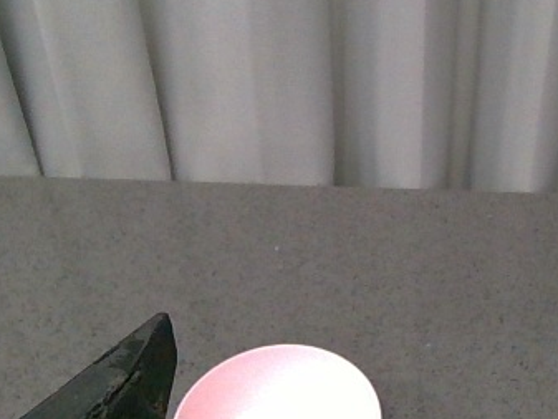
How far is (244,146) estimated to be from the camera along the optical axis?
0.70m

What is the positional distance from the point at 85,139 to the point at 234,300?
0.27 m

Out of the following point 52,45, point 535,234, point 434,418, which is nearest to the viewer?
point 434,418

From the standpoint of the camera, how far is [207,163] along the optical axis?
72.9 cm

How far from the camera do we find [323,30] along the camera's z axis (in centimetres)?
61.7

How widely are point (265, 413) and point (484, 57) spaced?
400 mm

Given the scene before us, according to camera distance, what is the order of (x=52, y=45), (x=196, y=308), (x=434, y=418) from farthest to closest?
(x=52, y=45) > (x=196, y=308) > (x=434, y=418)

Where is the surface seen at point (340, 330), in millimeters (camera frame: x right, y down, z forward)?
(49, 95, 521)

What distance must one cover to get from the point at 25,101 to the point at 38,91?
0.03 meters

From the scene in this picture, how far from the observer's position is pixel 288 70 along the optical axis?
2.089 ft

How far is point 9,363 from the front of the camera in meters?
0.53

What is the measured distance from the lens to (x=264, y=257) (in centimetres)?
60.7

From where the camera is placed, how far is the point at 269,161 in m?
0.71

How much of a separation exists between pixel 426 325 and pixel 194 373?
17.9cm

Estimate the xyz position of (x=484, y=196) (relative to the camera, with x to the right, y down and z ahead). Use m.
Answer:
(0.213, -0.014, 0.666)

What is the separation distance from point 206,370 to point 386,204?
10.26 inches

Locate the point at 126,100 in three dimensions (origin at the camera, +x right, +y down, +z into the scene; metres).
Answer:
(-0.150, -0.110, 0.685)

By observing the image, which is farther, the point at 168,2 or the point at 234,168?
the point at 234,168

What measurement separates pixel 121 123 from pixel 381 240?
295mm

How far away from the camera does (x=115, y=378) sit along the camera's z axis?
0.09 m

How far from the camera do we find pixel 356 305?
1.778 ft

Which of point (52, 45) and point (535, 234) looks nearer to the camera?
point (535, 234)

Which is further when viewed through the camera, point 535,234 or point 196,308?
point 535,234
